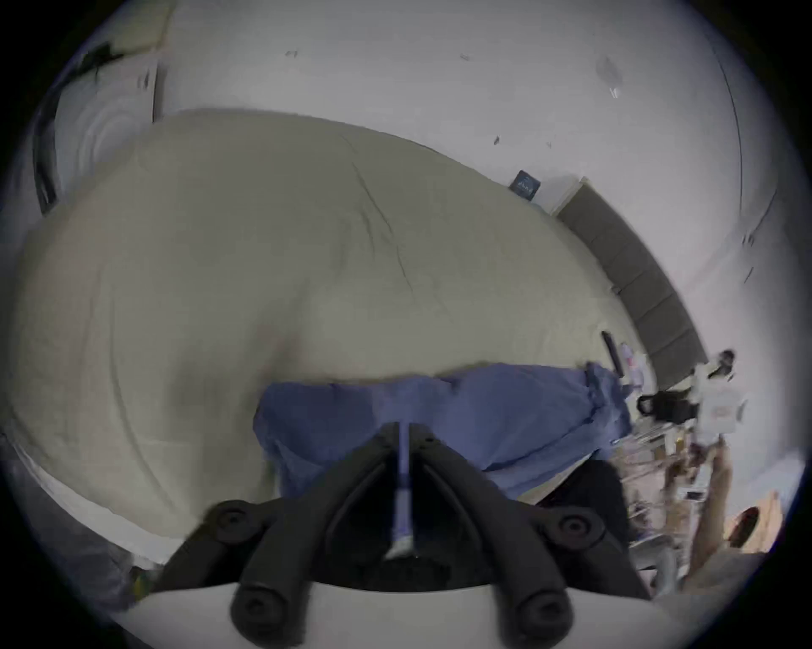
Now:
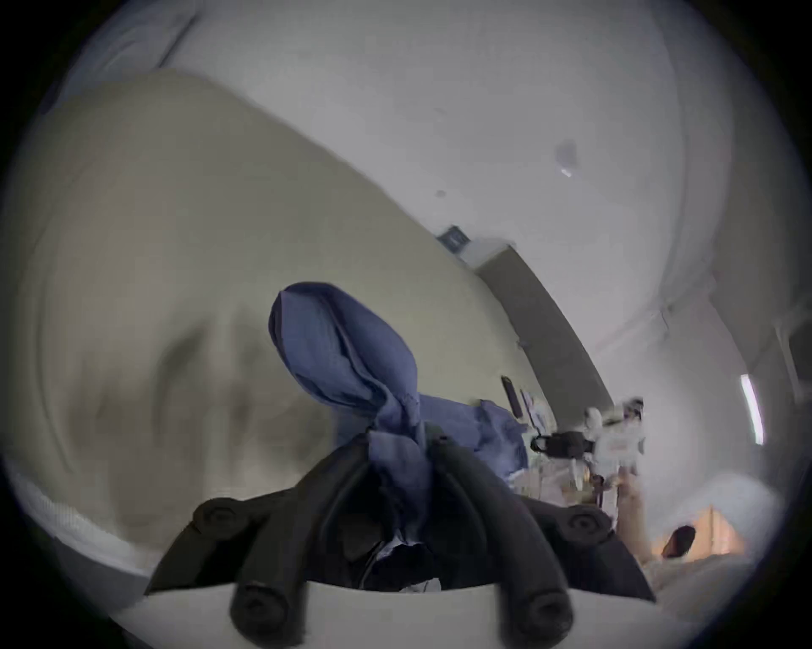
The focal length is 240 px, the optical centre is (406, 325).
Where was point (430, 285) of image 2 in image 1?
[522, 238]
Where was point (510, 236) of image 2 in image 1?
[581, 172]
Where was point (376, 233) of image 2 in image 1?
[456, 192]
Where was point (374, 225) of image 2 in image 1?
[450, 185]
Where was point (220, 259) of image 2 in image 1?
[318, 250]
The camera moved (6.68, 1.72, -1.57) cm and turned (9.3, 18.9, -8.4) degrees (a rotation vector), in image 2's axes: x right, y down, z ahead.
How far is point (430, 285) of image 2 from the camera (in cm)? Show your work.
Same point in image 1: (522, 238)
Lens distortion: too large to triangulate
Depth ≈ 76.2 cm
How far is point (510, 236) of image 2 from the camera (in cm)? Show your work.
Same point in image 1: (581, 172)
Lens distortion: too large to triangulate
Depth ≈ 145.9 cm
